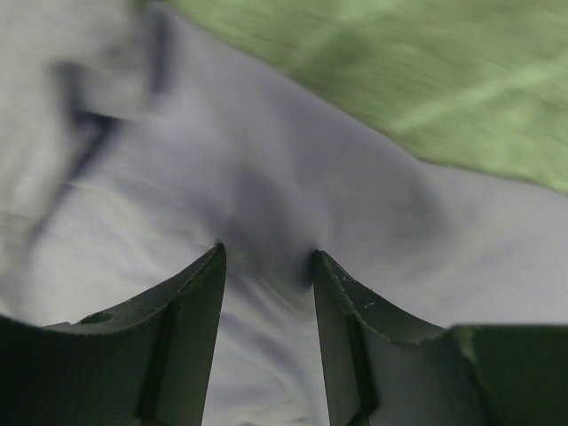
What is the depth value of pixel (x=382, y=240) in centimetres? No need to be exact. Answer: Approximately 16 centimetres.
depth of pixel (x=251, y=368)
Give it in centimetres. No need to be exact. Answer: Estimated at 21 centimetres.
Range to pixel (x=274, y=224) in centimetres? No need to be exact. Answer: It's 16 centimetres away.
Find the depth of pixel (x=357, y=250). Give it in centimetres. No need to be exact. Answer: Roughly 17 centimetres.
Let me know whether pixel (x=180, y=23) is farther from the camera than 7 centimetres. (Y/N) Answer: Y.
What distance is there between pixel (x=180, y=23) and pixel (x=357, y=250) in centimetres? No need to be exact. Answer: They're about 12 centimetres apart.
Pixel (x=156, y=406) is it farther from camera than pixel (x=56, y=157)? (Y/N) Answer: N.
